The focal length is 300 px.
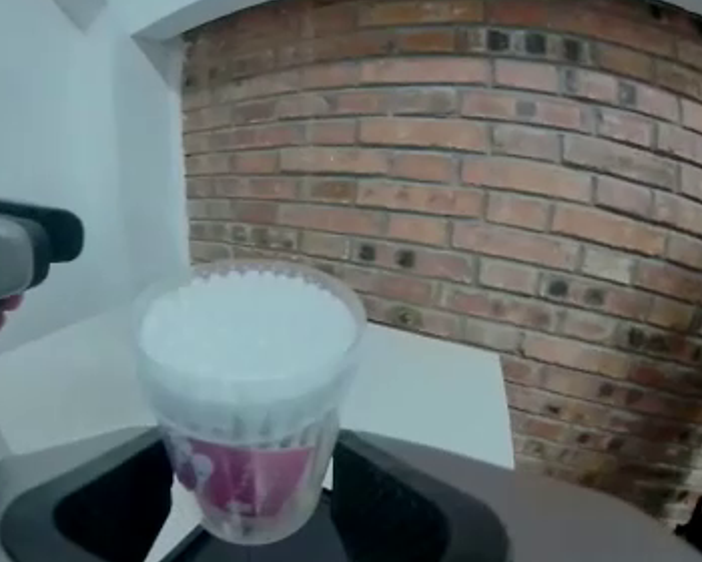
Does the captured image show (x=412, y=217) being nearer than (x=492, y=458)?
No

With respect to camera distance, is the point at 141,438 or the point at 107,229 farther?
the point at 107,229

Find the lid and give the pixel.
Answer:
(249, 308)

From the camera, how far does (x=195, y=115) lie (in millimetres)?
654

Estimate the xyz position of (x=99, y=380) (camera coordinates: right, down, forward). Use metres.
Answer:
(-0.375, 0.159, 0.346)

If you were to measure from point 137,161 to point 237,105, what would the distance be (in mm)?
279

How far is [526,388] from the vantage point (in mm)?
608

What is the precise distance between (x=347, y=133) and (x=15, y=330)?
80.3 centimetres

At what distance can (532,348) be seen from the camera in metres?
0.58

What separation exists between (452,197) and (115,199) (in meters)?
0.72

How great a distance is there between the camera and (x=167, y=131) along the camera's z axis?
0.64m

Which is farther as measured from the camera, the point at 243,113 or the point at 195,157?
the point at 195,157

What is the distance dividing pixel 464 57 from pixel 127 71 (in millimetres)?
712

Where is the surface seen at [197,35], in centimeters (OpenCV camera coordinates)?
(-34.7, -64.2, 58.2)

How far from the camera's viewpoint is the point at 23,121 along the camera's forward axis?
14.58 inches

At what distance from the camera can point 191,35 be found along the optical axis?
58.6cm

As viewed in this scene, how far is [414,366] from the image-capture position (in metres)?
0.54

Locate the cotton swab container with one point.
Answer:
[249, 386]

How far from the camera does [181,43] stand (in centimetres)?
59.6
